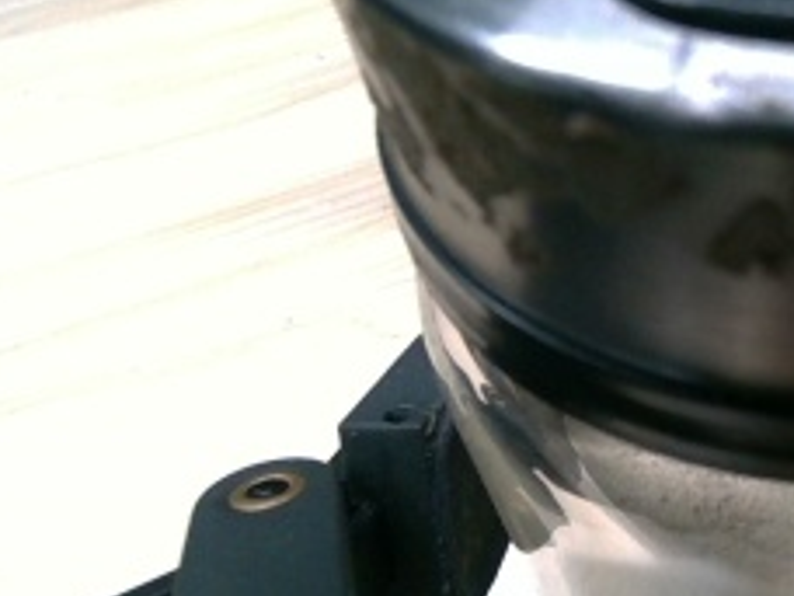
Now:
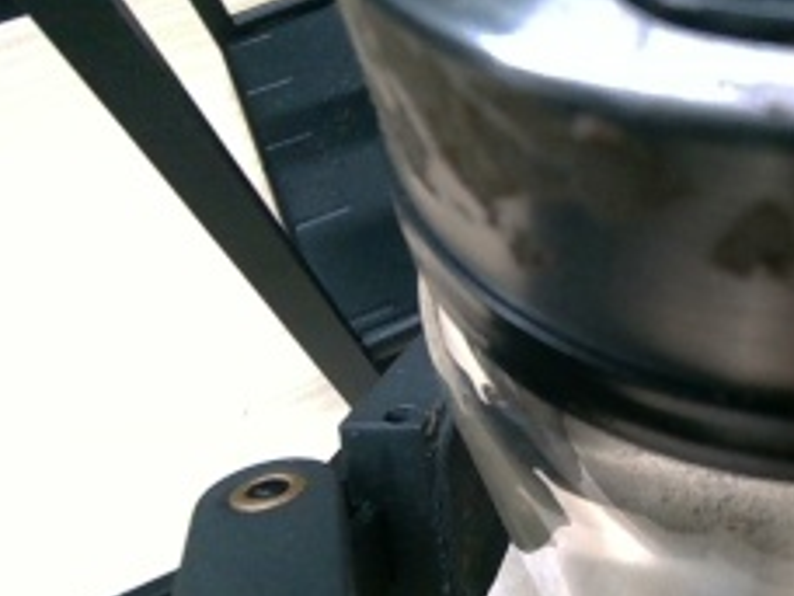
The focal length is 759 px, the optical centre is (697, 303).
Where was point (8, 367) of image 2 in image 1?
[180, 164]
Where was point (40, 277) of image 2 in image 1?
[202, 101]
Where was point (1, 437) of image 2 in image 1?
[178, 213]
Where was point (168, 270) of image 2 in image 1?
[314, 103]
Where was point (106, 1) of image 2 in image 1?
out of view
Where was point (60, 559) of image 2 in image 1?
[233, 301]
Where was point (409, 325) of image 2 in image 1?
hidden
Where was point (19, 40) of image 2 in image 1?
out of view
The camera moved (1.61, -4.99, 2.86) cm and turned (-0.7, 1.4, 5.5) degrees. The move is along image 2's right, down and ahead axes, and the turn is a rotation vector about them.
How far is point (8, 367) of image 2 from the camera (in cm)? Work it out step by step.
Same point in image 1: (180, 164)
Lens distortion: small
With the camera's turn undone = (180, 164) rotated by (0.7, -1.4, -5.5) degrees = (140, 204)
Parallax in y = 204 - 367 = -163 px
Pixels from centre = 204 - 303 = -99 px
Depth = (focal length * move down - pixels from centre * move ahead) / parallax = (759 * (-4.99) - (-99) * 2.86) / (-163) = (-3787.41 - (-283.14)) / (-163) = -3504.27 / (-163) = 21.5 cm
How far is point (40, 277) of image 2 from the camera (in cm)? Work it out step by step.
Same point in image 1: (202, 101)
Lens distortion: too large to triangulate
Estimated depth ~ 23.6 cm
